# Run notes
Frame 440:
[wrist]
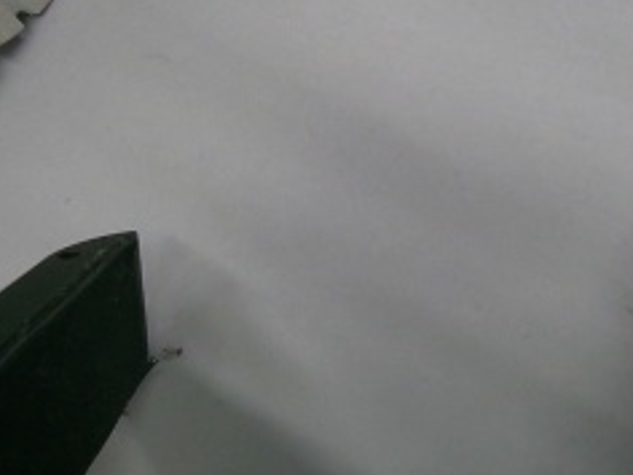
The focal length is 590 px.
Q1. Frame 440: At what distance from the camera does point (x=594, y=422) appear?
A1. 3.8 in

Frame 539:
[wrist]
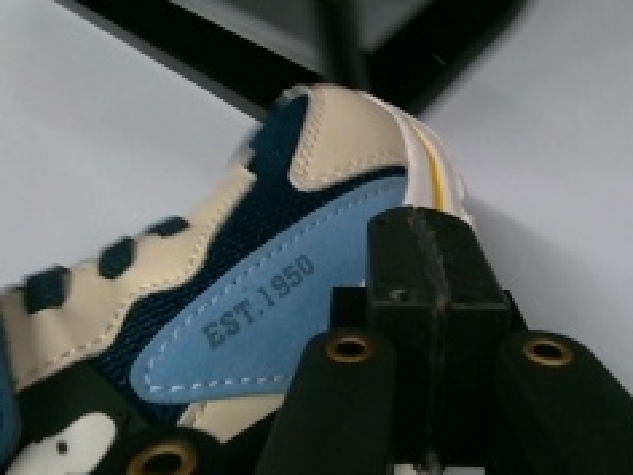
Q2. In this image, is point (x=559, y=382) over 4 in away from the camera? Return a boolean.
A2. false

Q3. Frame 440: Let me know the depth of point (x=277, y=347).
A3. 4.1 in

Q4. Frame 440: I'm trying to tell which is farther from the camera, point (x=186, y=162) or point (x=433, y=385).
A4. point (x=186, y=162)

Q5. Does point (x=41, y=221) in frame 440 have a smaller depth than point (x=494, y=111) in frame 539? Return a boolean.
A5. true

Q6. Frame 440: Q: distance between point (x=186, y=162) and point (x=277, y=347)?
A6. 1.7 in

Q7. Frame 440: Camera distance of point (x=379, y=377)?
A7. 4.0 in

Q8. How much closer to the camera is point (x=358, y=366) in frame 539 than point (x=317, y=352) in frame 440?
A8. 1.5 in

